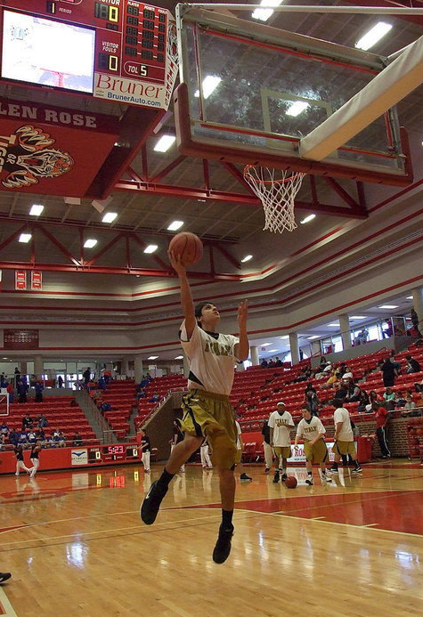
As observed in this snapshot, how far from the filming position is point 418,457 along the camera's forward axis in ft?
45.0

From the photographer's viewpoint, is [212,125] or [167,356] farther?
[167,356]

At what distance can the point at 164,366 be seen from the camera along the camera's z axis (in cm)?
3562

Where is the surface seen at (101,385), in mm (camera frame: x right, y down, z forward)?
(-5849, 4108, 29718)

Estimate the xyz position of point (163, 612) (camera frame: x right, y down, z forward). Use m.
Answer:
(-0.30, 1.87, 3.43)

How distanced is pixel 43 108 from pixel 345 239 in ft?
49.9

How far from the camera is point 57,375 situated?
111 ft

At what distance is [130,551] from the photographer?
18.2 ft

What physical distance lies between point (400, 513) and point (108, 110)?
1295cm

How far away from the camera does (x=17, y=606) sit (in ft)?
12.5

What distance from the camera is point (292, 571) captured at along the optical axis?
4.19 metres

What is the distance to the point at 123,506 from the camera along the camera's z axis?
9.73 m

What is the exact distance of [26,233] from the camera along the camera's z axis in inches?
949

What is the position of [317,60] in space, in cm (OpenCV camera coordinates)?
(141, -329, 745)

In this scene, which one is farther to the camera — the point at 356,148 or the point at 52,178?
the point at 52,178

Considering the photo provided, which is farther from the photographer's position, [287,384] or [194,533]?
[287,384]

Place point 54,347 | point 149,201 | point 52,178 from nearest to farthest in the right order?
point 52,178, point 149,201, point 54,347

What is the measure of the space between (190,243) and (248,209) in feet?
66.1

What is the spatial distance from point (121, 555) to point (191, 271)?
22.4 m

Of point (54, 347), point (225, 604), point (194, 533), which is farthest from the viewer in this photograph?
point (54, 347)

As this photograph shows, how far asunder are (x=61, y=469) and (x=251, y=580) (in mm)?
20033

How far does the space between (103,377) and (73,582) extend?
26.6m

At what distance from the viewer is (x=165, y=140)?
17.0m
